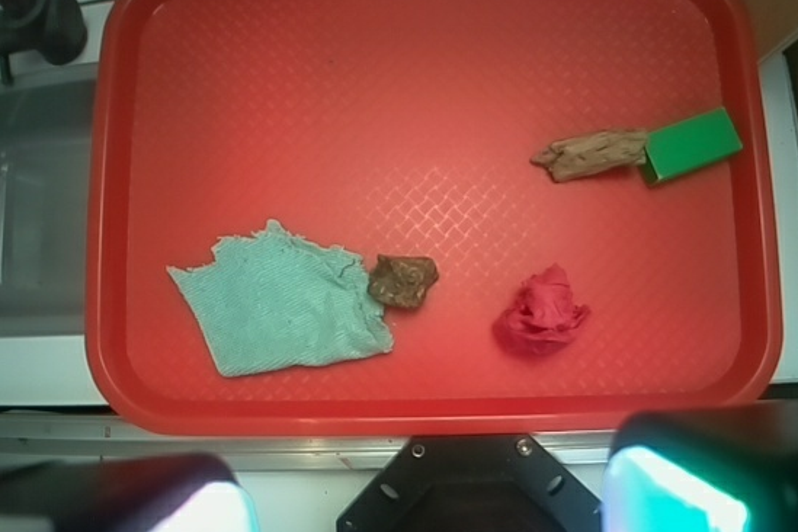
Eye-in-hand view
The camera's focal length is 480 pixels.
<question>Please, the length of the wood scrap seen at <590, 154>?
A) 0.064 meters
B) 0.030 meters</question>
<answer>A) 0.064 meters</answer>
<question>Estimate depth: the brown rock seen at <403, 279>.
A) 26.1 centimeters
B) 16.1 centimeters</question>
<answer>A) 26.1 centimeters</answer>
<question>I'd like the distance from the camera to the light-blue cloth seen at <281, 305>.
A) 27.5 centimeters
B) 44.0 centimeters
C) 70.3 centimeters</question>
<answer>A) 27.5 centimeters</answer>
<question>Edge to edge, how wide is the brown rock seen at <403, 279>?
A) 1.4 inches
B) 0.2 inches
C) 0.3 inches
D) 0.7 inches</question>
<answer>A) 1.4 inches</answer>
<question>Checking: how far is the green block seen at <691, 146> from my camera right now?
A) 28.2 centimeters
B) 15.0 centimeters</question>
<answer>A) 28.2 centimeters</answer>
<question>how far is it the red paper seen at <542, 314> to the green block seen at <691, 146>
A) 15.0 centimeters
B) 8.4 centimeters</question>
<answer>A) 15.0 centimeters</answer>
